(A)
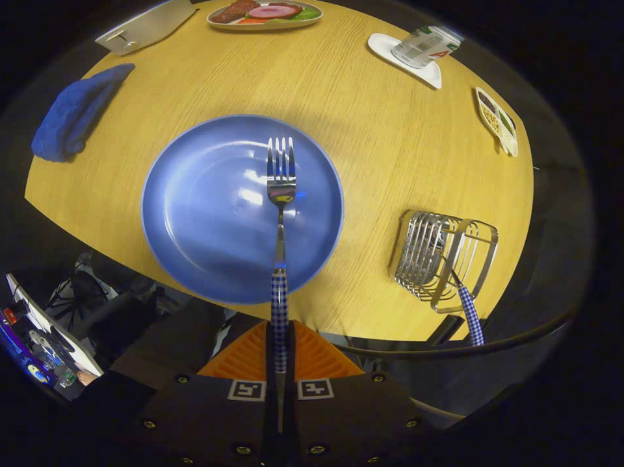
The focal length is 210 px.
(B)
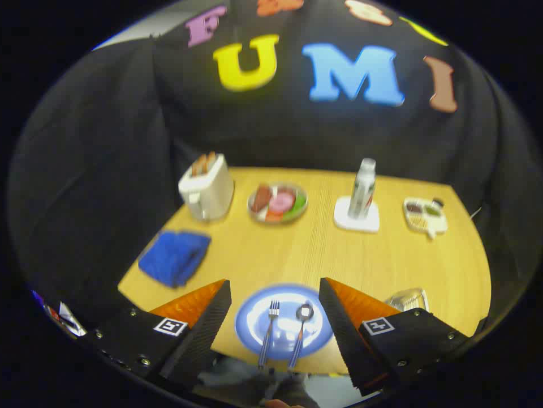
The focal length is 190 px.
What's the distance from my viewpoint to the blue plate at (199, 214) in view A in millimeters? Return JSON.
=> {"answer_mm": 205}
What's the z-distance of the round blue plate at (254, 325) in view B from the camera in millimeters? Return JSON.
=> {"answer_mm": 318}
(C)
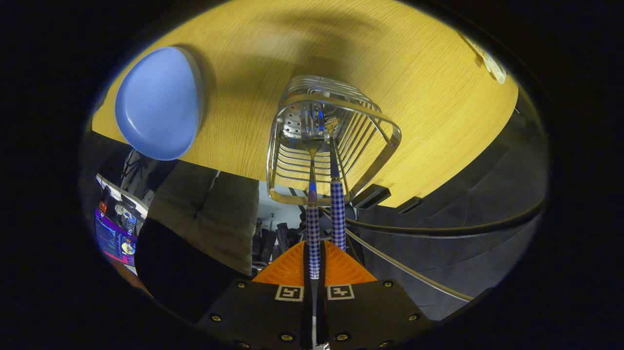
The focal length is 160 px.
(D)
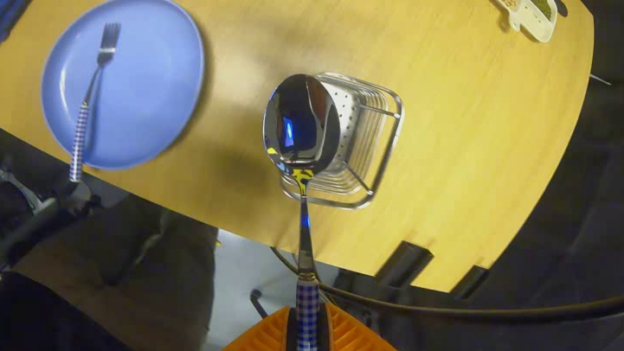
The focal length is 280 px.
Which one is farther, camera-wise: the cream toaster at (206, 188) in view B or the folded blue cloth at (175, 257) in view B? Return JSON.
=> {"answer": "cream toaster"}
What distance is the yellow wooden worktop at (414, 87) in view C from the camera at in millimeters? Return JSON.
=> {"answer_mm": 136}
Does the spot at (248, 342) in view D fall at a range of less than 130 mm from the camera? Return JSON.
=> {"answer": true}
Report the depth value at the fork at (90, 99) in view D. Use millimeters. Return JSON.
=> {"answer_mm": 235}
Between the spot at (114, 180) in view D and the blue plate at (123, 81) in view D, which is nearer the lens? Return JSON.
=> {"answer": "blue plate at (123, 81) in view D"}
